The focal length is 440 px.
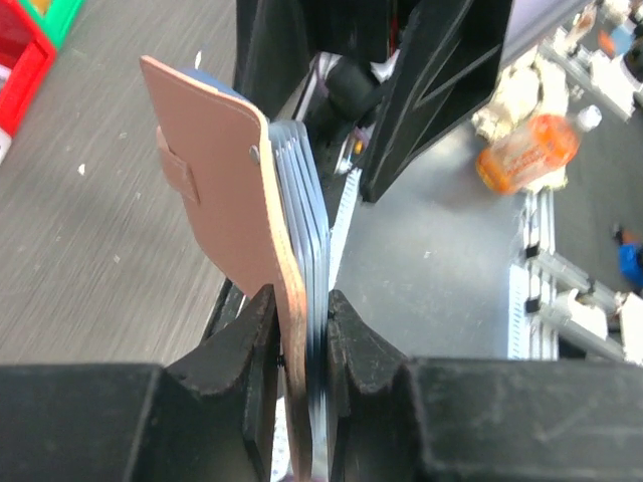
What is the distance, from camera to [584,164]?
3124mm

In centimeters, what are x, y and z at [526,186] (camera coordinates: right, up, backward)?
(41.1, 11.0, -88.2)

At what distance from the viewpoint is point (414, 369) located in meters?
0.040

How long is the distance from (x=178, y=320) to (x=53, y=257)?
5.35 inches

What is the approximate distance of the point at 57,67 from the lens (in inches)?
18.94

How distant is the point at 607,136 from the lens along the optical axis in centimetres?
352.8

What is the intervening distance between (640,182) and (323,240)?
429.1 cm

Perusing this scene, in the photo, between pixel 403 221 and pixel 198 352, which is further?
pixel 403 221

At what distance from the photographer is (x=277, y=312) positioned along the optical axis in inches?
4.82

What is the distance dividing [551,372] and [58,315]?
0.454m

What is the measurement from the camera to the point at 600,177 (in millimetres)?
3186

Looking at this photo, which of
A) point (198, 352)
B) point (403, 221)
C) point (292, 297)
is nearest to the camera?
point (198, 352)

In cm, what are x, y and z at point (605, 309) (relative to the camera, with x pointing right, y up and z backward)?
(57.5, -14.0, -89.3)

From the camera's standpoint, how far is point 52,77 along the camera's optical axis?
47.4 cm

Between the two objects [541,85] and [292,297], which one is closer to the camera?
[292,297]

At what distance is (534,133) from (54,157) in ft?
2.355

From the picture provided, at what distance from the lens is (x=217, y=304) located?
0.484 m

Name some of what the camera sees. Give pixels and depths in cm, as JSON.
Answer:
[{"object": "card holder", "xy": [217, 191], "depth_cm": 16.8}]
